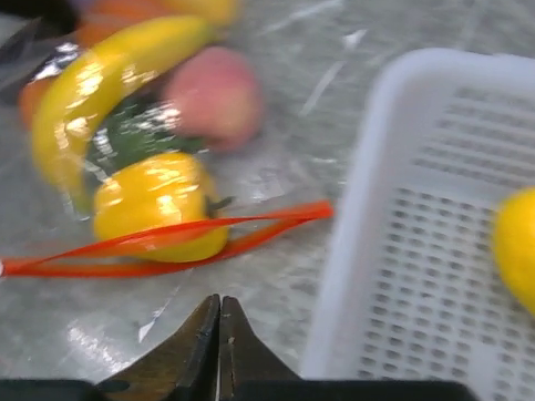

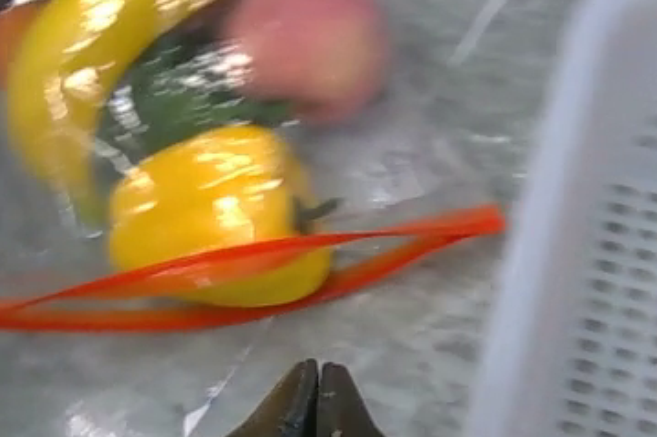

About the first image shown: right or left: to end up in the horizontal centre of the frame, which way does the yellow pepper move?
right

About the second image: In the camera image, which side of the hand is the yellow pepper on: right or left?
left

